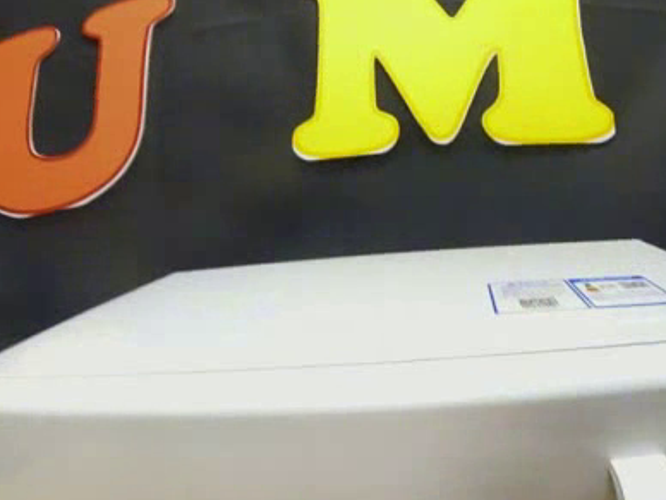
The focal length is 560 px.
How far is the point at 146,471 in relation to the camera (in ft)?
0.57

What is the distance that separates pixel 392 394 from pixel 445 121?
0.46 meters

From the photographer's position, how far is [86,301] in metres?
0.59

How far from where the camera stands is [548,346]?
0.17 m

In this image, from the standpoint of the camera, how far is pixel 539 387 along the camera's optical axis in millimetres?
142

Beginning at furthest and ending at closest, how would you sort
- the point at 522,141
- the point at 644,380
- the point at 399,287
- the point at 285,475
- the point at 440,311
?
the point at 522,141 → the point at 399,287 → the point at 440,311 → the point at 285,475 → the point at 644,380

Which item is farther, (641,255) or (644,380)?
(641,255)

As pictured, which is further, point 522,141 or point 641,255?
point 522,141

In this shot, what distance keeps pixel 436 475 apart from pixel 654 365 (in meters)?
0.08

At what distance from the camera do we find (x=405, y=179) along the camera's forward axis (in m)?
0.56

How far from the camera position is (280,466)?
161 millimetres

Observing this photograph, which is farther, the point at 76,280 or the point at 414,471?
the point at 76,280

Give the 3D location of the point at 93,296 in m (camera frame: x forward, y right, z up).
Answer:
(0.595, -0.281, -0.046)

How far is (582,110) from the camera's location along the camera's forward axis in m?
0.54

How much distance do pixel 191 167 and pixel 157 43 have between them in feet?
0.59

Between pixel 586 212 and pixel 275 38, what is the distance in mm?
404

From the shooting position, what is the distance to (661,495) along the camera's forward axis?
12.2 cm

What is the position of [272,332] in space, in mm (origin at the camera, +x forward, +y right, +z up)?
(223, -26, -37)

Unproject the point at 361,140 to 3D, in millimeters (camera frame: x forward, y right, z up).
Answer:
(566, 25, 130)

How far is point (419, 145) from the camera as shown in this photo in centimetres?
56.2

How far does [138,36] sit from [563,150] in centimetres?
50.9

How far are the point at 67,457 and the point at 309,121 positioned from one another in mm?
462

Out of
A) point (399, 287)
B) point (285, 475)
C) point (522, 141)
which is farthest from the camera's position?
point (522, 141)
